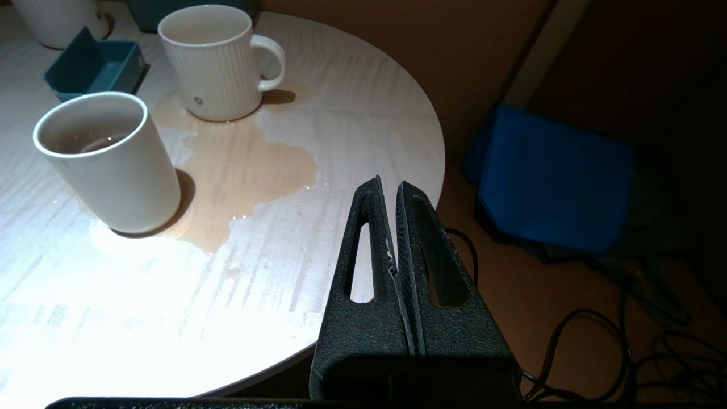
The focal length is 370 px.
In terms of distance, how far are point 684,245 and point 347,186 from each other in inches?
25.26

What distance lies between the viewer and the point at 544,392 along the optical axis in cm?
51.1

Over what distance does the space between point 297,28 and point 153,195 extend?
0.390m

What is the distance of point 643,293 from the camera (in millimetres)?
615

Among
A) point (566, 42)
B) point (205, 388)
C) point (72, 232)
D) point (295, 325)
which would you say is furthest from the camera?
point (566, 42)

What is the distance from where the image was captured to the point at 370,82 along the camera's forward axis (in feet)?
1.549

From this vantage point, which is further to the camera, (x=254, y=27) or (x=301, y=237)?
(x=254, y=27)

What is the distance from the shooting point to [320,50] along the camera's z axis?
1.726 feet

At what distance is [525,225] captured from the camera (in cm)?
63.6

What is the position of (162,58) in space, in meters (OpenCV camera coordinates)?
(-0.278, -0.202, 0.502)

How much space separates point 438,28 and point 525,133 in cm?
24.0

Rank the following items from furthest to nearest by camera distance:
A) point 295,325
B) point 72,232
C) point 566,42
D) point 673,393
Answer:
point 566,42 > point 673,393 > point 72,232 > point 295,325

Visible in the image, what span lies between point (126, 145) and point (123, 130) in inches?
2.27

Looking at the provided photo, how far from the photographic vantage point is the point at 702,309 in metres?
0.604

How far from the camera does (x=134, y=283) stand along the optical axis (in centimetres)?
29.0

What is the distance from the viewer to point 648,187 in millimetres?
645

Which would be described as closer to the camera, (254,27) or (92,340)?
(92,340)

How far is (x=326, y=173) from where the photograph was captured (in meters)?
0.369

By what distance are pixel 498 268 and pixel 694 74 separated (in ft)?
1.518

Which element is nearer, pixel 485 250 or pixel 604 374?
pixel 604 374

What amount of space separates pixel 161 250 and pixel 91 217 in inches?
3.23

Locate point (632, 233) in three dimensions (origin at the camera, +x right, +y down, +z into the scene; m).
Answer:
(0.473, 0.050, 0.639)

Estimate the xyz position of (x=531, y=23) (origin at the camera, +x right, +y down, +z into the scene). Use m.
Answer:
(0.288, -0.313, 0.626)
